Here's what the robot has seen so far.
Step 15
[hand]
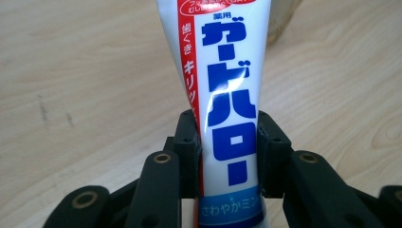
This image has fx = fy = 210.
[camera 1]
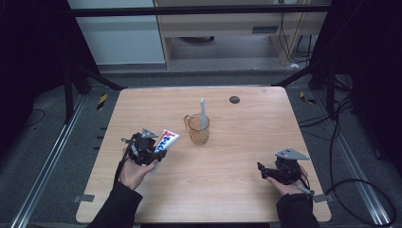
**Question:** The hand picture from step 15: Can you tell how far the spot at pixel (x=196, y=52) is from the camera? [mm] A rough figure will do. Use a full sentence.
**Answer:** The distance between the lens and the spot at pixel (x=196, y=52) is 89mm.

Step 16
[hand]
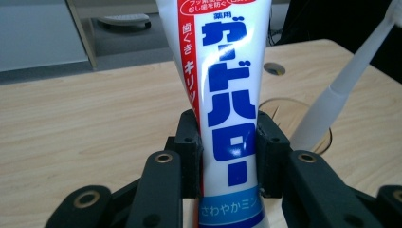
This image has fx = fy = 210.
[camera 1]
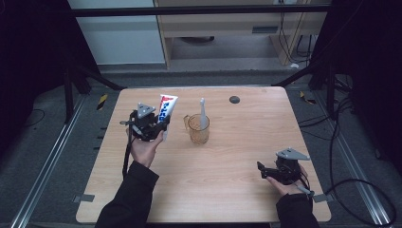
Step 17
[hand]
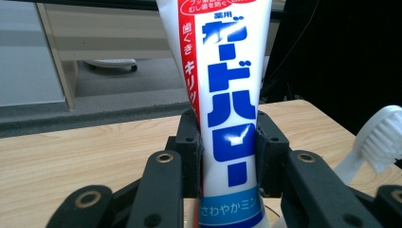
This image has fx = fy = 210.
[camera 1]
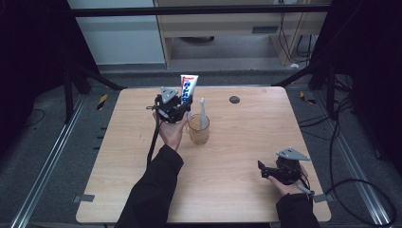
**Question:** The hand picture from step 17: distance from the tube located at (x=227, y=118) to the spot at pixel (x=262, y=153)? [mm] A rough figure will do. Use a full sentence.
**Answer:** The straight-line distance between the tube located at (x=227, y=118) and the spot at pixel (x=262, y=153) is 20mm.

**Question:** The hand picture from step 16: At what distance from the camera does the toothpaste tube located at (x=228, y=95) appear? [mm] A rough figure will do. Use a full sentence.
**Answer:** From where the picture was taken, the toothpaste tube located at (x=228, y=95) is about 88mm away.

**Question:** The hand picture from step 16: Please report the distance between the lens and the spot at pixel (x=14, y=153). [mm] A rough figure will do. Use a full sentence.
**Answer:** The camera is separated from the spot at pixel (x=14, y=153) by 272mm.

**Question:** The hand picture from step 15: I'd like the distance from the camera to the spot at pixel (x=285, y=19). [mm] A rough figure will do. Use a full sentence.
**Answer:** The distance between the lens and the spot at pixel (x=285, y=19) is 203mm.

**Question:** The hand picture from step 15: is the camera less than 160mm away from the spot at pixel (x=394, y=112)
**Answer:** No.

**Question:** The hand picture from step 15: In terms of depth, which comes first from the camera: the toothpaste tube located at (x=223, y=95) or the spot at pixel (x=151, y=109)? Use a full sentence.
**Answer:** Of the two, the toothpaste tube located at (x=223, y=95) and the spot at pixel (x=151, y=109), the one nearest the camera is the toothpaste tube located at (x=223, y=95).

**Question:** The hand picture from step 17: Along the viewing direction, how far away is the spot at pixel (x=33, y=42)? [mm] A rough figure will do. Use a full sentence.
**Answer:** Seen from the camera, the spot at pixel (x=33, y=42) lies at a depth of 977mm.

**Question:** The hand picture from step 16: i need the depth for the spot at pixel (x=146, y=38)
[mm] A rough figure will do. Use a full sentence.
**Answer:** The image puts the spot at pixel (x=146, y=38) at a depth of 1591mm.

